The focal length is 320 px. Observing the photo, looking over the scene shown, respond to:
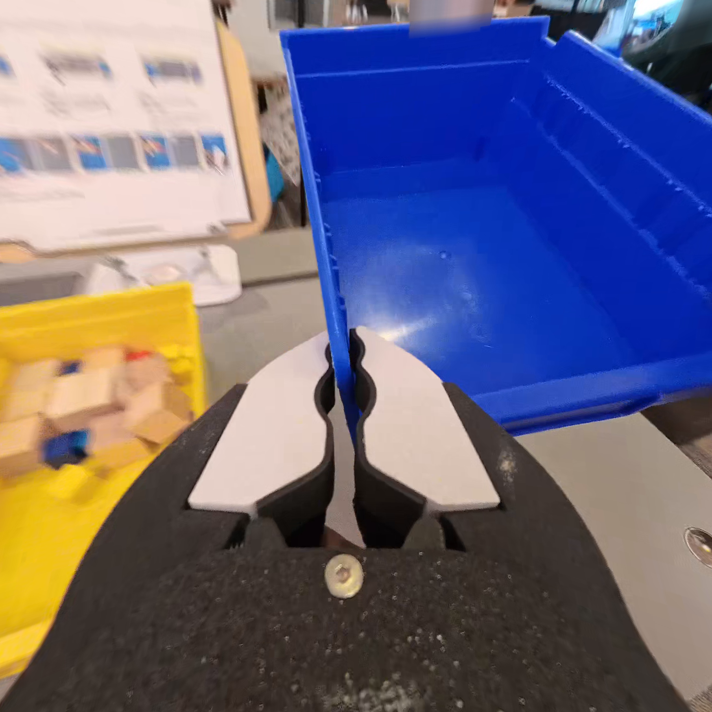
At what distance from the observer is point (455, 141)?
0.31 meters

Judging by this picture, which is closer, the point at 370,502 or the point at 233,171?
the point at 370,502

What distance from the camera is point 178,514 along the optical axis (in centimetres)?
6.0

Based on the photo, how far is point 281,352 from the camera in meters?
0.43

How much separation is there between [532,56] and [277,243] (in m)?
0.47

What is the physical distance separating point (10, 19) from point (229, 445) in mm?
510

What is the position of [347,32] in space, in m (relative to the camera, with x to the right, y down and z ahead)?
(-0.007, -0.234, 0.230)

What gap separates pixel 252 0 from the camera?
12.790ft

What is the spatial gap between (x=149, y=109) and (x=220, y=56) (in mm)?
102

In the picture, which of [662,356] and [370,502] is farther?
[662,356]

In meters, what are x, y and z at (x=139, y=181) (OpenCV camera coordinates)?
(-0.252, -0.202, 0.361)

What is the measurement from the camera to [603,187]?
0.723 ft

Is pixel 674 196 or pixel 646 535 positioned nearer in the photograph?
pixel 674 196

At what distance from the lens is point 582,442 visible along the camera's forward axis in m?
0.37

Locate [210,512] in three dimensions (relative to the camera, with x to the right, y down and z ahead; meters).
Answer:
(-0.029, 0.031, 0.061)

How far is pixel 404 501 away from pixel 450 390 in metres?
0.04

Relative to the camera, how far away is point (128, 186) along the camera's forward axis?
0.36 meters

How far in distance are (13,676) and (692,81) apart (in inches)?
157.72

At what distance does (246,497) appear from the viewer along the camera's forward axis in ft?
0.21

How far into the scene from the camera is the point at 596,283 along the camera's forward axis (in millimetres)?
231

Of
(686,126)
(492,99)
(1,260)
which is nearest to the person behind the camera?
(686,126)

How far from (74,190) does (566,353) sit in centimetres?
50.4

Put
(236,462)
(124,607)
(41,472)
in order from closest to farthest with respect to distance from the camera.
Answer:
(124,607) → (236,462) → (41,472)
